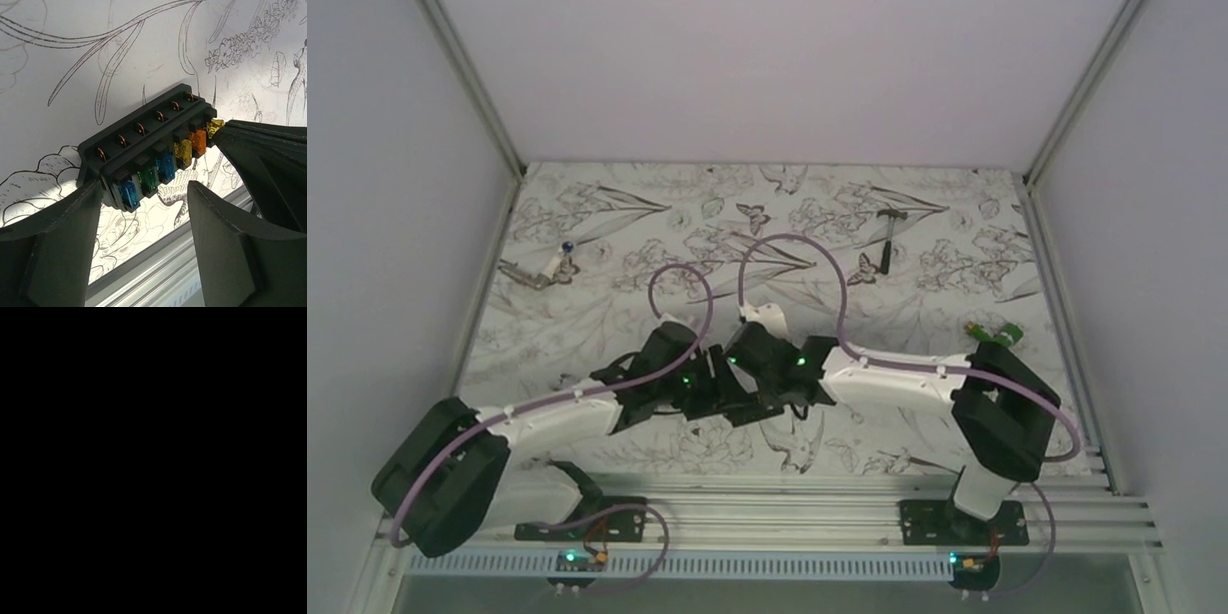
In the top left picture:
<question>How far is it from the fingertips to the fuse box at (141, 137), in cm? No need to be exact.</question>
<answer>Roughly 3 cm.</answer>
